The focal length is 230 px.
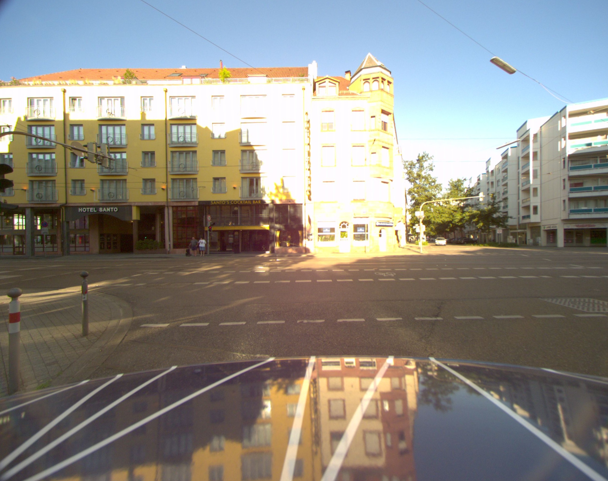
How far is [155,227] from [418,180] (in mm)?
54263

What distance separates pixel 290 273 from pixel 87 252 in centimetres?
2901

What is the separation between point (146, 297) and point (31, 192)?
95.7 ft

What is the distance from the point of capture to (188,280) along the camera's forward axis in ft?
30.2

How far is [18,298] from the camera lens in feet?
23.4

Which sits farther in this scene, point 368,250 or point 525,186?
point 525,186

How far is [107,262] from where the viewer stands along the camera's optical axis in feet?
58.1

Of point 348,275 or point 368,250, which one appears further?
point 368,250

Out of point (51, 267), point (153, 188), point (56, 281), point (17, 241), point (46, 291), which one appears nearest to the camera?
point (46, 291)

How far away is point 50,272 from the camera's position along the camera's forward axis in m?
12.3

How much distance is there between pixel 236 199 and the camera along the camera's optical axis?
914 inches

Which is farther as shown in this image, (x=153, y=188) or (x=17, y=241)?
(x=17, y=241)

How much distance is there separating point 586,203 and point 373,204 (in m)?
31.0

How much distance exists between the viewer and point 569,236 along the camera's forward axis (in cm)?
3234

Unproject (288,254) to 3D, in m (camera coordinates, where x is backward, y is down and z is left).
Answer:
(-21.90, 1.35, 1.44)

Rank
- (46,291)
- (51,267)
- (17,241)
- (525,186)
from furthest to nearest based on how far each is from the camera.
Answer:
(525,186) > (17,241) > (51,267) > (46,291)

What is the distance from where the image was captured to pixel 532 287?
21.7 feet

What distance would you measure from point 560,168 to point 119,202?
2101 inches

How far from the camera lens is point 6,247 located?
27.7 m

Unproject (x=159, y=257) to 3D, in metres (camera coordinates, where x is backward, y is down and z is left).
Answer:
(-21.30, 1.53, 12.85)

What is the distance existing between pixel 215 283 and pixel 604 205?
4683 cm

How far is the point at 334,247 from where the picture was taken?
22.9 m

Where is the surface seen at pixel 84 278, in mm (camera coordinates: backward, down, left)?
(-10571, 1669, 9611)
